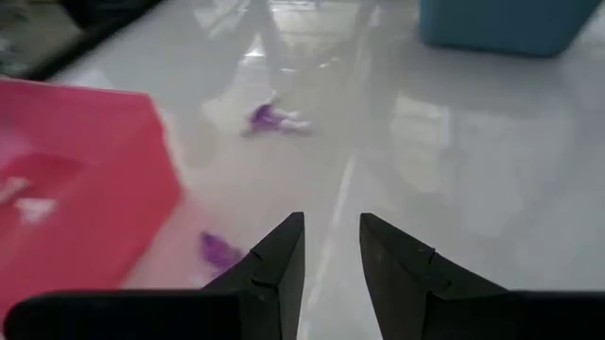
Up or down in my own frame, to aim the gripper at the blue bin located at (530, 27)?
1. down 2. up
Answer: 2
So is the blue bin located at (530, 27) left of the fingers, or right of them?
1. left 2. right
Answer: 2
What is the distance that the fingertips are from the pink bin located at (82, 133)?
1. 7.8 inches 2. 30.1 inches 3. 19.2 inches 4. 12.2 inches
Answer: 1
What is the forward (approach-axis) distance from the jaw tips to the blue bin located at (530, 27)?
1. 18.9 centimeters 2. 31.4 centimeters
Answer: 1
